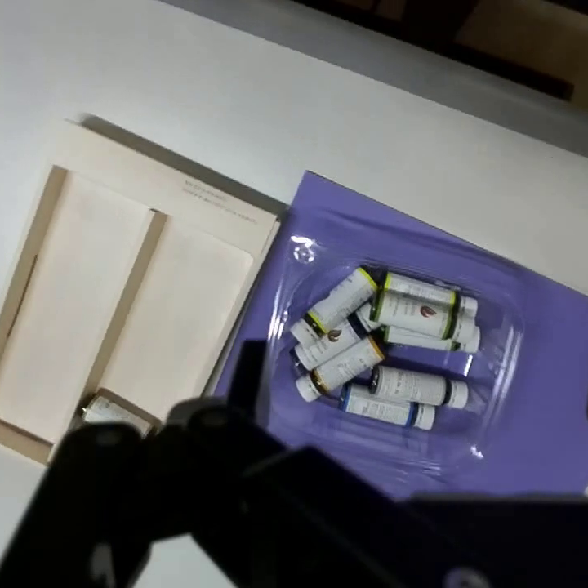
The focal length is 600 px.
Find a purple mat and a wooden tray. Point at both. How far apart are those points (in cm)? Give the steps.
Purple mat: pixel (578, 347), depth ≈ 50.2 cm
Wooden tray: pixel (142, 178), depth ≈ 46.4 cm
Offset in the image plane ≈ 37.8 cm
Depth offset = 50.2 − 46.4 = 3.8 cm
Distance = √(offset in the image plane² + depth offset²) = √(37.8² + 3.8²) = 38.0 cm
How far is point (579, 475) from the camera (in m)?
0.527
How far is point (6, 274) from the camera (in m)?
0.515
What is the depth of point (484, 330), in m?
0.500
